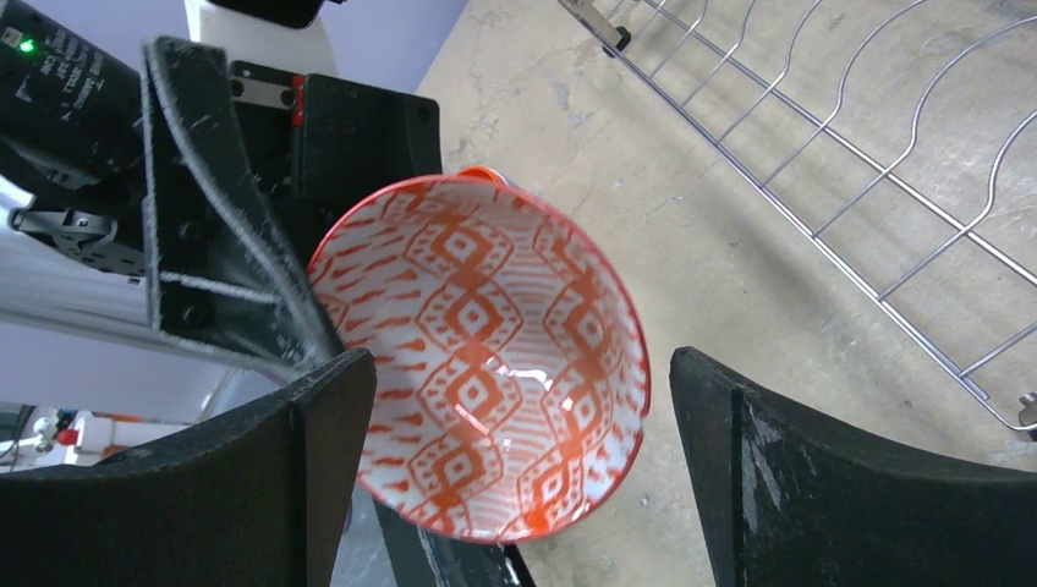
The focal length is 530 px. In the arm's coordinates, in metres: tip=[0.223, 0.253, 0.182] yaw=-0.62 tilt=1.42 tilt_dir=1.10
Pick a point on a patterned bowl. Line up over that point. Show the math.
Patterned bowl: at (466, 284)
Going straight down, the gripper lands at: (607, 385)
Error right in the image ≈ -0.036 m
Error up in the image ≈ 0.039 m
Image right, in the arm's axes = (cos(yaw), sin(yaw)) = (cos(-0.62), sin(-0.62)) = (0.814, -0.581)
Image up, in the arm's axes = (-sin(yaw), cos(yaw)) = (0.581, 0.814)
Move = error right * image right + error up * image up = -0.036 * (0.814, -0.581) + 0.039 * (0.581, 0.814) = (-0.007, 0.053) m
New position = tip + move = (0.223, 0.253) + (-0.007, 0.053) = (0.216, 0.306) m
Length of the move = sqrt((-0.007)^2 + 0.053^2) = 0.053 m
Lined up to begin with (within 0.02 m)? 0.053 >= 0.02, so no
